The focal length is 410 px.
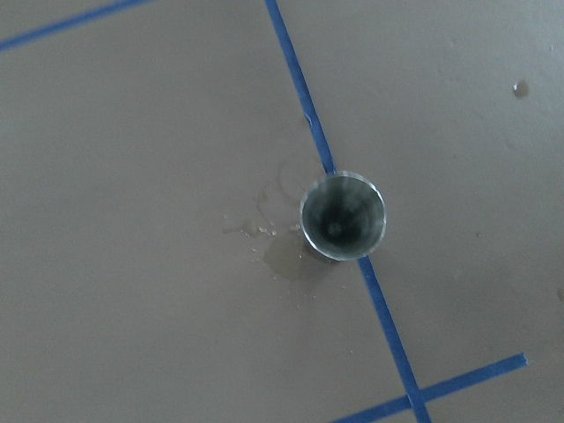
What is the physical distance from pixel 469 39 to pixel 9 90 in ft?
1.51

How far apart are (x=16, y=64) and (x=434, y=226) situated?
0.45m

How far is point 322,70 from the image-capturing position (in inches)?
15.56

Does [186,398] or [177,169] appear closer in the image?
[186,398]

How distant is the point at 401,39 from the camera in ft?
1.30

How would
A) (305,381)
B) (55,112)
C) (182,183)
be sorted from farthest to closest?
(55,112) → (182,183) → (305,381)

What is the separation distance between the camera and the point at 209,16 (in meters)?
0.42

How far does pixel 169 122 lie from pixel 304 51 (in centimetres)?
14.9

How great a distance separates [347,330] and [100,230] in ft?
0.79

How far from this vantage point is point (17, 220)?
0.39 m

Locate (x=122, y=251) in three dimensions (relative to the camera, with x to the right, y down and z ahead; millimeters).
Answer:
(-146, 35, 375)

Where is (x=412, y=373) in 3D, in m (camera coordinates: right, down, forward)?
(0.107, 0.130, 0.335)

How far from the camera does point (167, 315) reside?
0.36m

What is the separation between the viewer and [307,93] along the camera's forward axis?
39.2cm

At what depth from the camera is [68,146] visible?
399 mm

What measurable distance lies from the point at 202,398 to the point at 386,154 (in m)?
0.27

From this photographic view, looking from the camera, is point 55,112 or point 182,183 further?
point 55,112

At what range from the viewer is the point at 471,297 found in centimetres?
34.4

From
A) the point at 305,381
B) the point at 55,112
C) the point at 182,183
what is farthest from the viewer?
the point at 55,112

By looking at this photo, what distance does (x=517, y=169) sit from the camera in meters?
0.36

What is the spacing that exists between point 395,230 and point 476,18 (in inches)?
8.84

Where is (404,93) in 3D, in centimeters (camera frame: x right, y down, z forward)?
(11.5, -11.3, 38.4)
